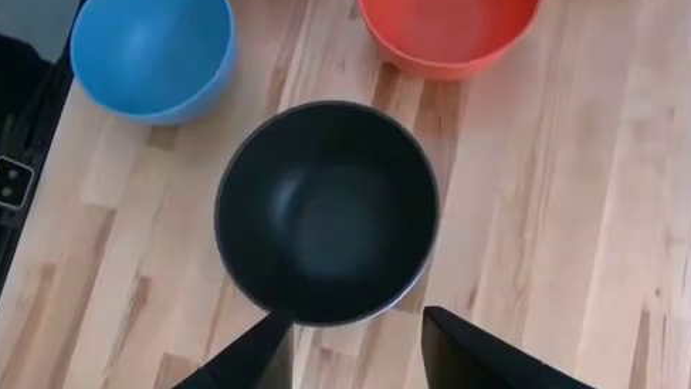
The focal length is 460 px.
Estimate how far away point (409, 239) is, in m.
0.34
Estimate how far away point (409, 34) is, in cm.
44.1
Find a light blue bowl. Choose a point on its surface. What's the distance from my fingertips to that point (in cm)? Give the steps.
Where the fingertips would meet: pixel (363, 326), depth ≈ 10.9 cm
Light blue bowl: pixel (151, 36), depth ≈ 45.8 cm
Ahead = object depth - fingertip depth = 45.8 - 10.9 = 34.9 cm
Right of the fingertips ≈ -17.9 cm
Down from the fingertips ≈ -23.0 cm
Distance = √(ahead² + right² + down²) = √(34.9² + (-17.9)² + (-23.0)²) = 45.5 cm
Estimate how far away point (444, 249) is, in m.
0.42
